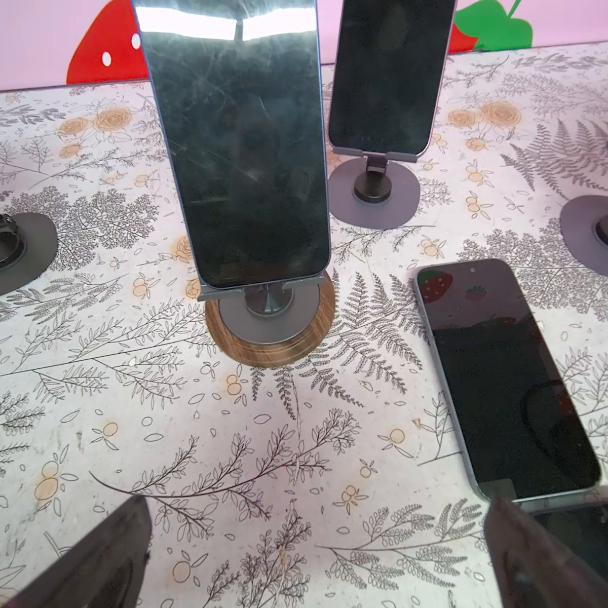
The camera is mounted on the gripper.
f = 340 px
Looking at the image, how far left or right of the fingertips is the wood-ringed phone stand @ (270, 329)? left by 3.0 centimetres
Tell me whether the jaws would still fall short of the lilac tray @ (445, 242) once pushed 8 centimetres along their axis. not in view
